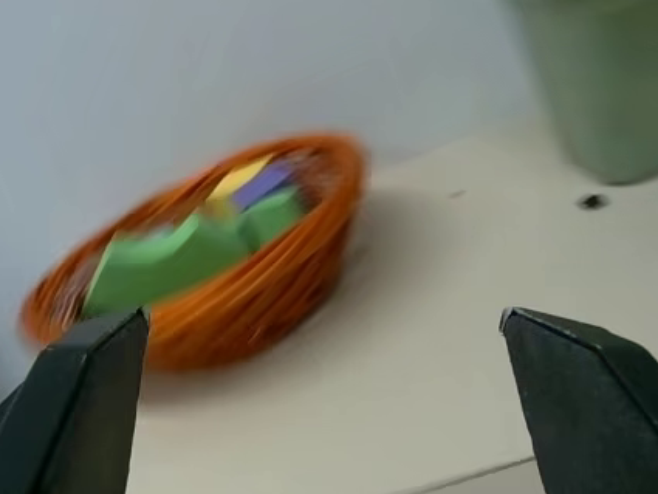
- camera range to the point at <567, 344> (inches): 3.4
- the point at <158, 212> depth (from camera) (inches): 21.8
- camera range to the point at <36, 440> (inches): 2.4
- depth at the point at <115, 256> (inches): 17.0
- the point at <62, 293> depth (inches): 18.5
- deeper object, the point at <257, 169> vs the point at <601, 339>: point at <257, 169>
